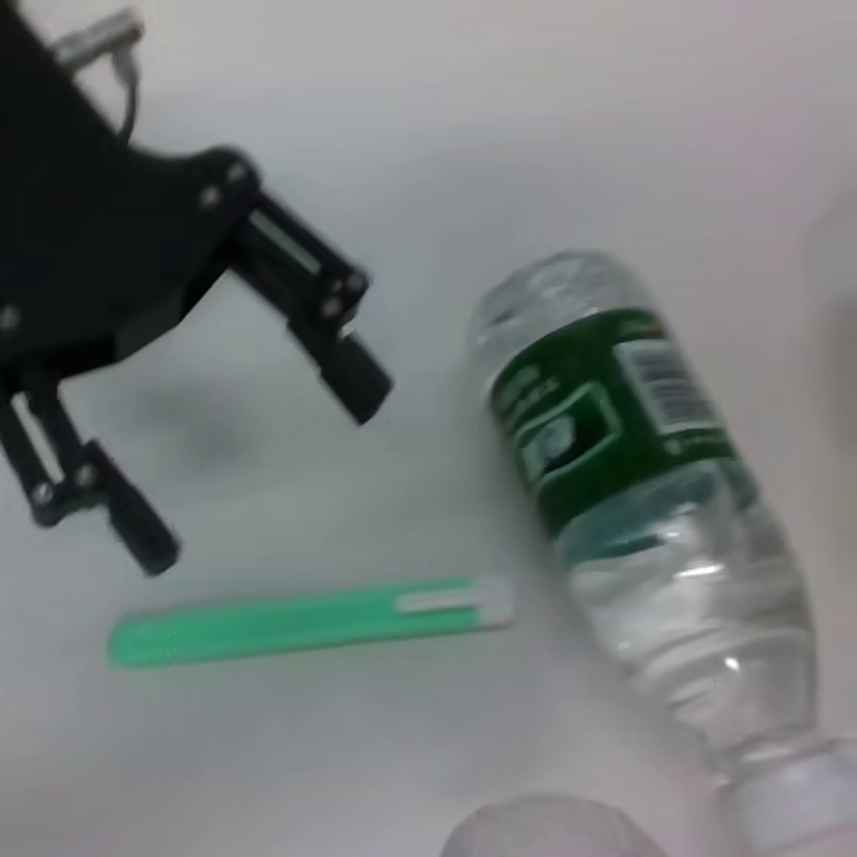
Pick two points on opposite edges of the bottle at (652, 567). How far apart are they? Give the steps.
Physical size ≈ 5.7 cm
Opposite edges: (579, 606), (767, 507)
Size in the image = √((767 − 579)² + (606 − 507)²) = 212 px
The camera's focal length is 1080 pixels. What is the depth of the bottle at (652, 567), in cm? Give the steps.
Distance = focal length × physical size / size in the image = 1080 × 5.7 / 212 = 29.0 cm
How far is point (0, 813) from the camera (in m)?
0.329
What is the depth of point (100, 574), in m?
0.362
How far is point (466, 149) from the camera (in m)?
0.434
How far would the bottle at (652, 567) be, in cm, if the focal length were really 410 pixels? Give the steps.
Distance = focal length × physical size / size in the image = 410 × 5.7 / 212 = 11.0 cm
